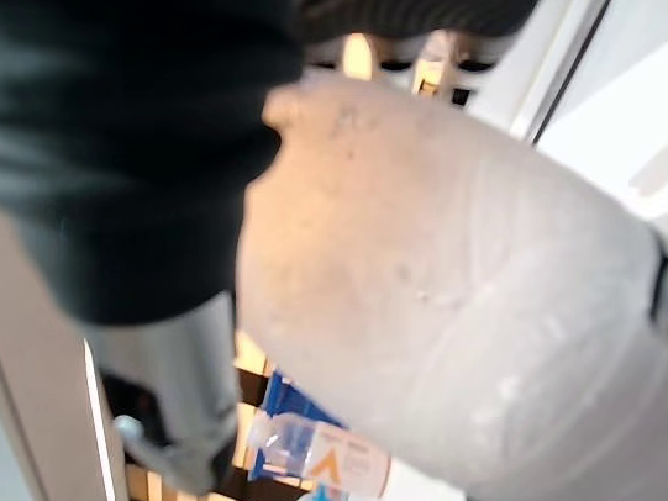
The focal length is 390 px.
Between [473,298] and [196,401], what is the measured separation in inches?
2.38

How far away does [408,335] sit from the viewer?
8.4 centimetres

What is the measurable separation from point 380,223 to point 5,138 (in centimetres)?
6.4

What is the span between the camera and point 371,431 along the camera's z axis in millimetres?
92

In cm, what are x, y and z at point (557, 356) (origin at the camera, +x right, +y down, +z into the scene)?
(4.6, 2.2, 8.0)

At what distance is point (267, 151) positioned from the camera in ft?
0.20

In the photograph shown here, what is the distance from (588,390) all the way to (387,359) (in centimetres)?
4.1

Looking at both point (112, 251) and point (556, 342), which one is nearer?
point (112, 251)

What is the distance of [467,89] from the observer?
5.52 inches

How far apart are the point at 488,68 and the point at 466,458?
0.11 metres

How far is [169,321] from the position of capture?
6.6 centimetres

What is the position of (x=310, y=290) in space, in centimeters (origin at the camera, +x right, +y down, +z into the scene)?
(-0.5, 0.9, 8.8)

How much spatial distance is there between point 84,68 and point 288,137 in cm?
4.9

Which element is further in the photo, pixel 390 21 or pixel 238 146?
pixel 390 21

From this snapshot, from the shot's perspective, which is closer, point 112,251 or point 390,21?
point 112,251

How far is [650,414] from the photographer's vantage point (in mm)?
80

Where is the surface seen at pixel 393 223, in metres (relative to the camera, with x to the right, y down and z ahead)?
(0.013, -0.006, 0.086)

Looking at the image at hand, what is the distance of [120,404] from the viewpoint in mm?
76

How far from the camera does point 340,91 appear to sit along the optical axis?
93 mm

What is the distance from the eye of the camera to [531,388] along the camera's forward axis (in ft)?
0.27
